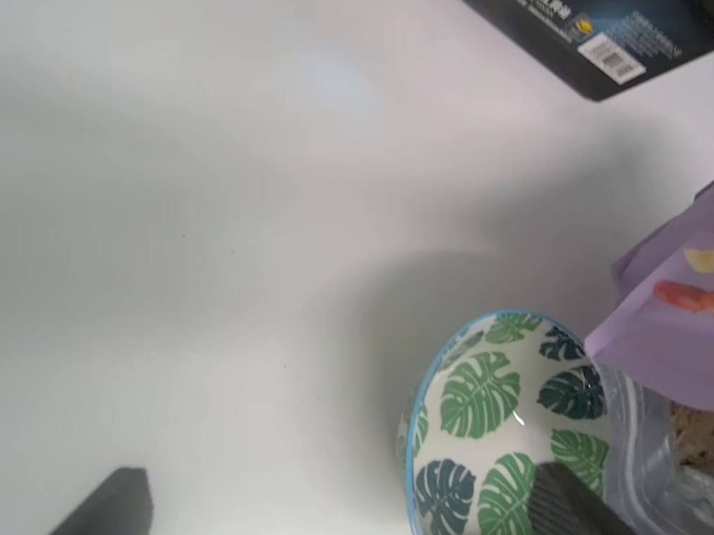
Does the bowl at pixel column 483, row 438 appear to the left of the jaws?
a) Yes
b) No
b
moving the gripper 2 in forward: do the fingertips end up past the bowl at pixel column 483, row 438?
a) Yes
b) No
b
